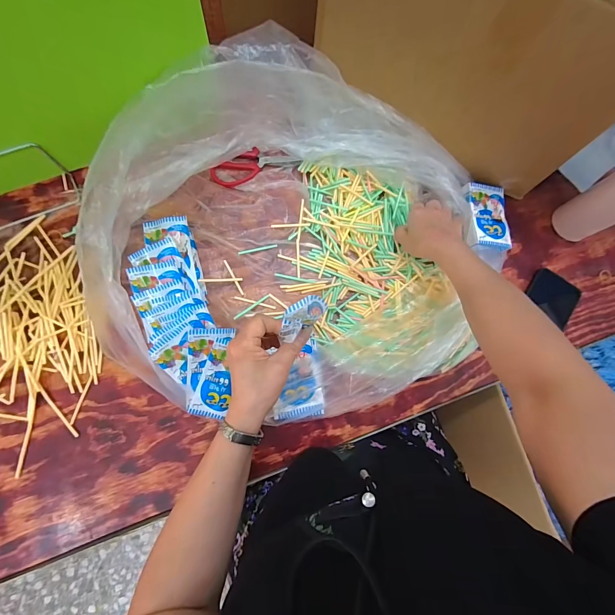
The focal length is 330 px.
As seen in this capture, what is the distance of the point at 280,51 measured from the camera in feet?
1.357

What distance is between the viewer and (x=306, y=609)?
0.194 m

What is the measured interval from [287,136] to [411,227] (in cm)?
23.0

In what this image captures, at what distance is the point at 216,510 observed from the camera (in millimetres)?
321

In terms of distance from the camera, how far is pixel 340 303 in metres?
0.501

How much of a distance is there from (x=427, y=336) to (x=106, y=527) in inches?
19.84

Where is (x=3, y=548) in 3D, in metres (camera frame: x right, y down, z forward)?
(-0.386, 0.308, 0.414)

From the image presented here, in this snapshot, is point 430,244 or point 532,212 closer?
point 430,244

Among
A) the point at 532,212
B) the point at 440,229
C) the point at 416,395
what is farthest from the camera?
the point at 532,212

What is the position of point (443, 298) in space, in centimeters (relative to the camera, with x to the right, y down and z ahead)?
(20.5, -1.3, 48.7)

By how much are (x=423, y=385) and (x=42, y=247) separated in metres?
0.591

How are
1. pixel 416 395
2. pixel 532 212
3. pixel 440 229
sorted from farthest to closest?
pixel 532 212
pixel 416 395
pixel 440 229

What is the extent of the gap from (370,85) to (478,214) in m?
0.248

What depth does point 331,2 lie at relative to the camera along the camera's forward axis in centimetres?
39.7

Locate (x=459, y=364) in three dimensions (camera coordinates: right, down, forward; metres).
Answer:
(0.232, 0.089, 0.487)

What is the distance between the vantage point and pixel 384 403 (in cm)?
47.3

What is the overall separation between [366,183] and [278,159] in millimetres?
149

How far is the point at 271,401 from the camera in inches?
13.55

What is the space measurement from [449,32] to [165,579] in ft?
2.076

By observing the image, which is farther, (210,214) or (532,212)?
(532,212)

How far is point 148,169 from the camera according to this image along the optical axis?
434 millimetres

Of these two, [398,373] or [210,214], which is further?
[210,214]

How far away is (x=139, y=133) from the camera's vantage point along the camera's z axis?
399 mm
